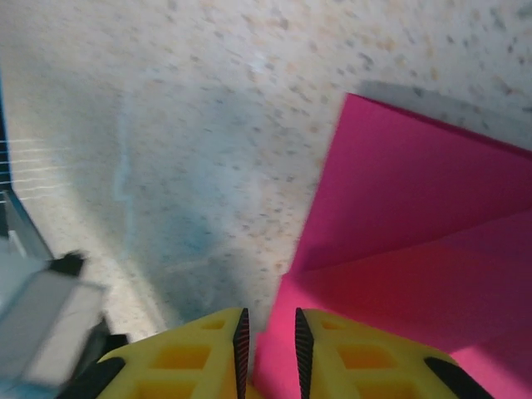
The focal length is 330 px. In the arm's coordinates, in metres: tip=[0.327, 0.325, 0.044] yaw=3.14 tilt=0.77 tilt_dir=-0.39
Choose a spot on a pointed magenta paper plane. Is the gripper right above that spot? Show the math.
Pointed magenta paper plane: pixel (414, 248)
Spot straight below the gripper: (334, 284)
Error right in the image ≈ 0.030 m
Error up in the image ≈ 0.023 m
Image right, in the arm's axes = (cos(yaw), sin(yaw)) = (cos(3.14), sin(3.14)) = (-1.000, 0.002)
Image up, in the arm's axes = (-sin(yaw), cos(yaw)) = (-0.002, -1.000)
Move = error right * image right + error up * image up = 0.030 * (-1.000, 0.002) + 0.023 * (-0.002, -1.000) = (-0.030, -0.023) m
New position = tip + move = (0.327, 0.325) + (-0.030, -0.023) = (0.297, 0.302) m
Length of the move = sqrt((-0.030)^2 + (-0.023)^2) = 0.038 m
Lined up (within 0.02 m)? 0.038 >= 0.02, so no
